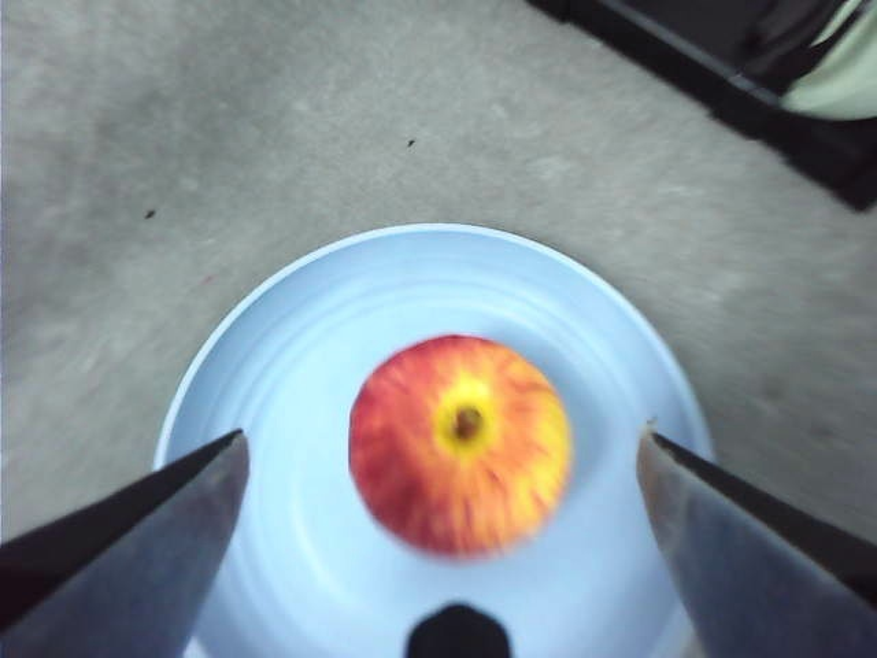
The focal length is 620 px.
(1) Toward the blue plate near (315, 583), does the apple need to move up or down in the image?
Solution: down
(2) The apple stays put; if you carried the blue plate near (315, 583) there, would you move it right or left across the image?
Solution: right
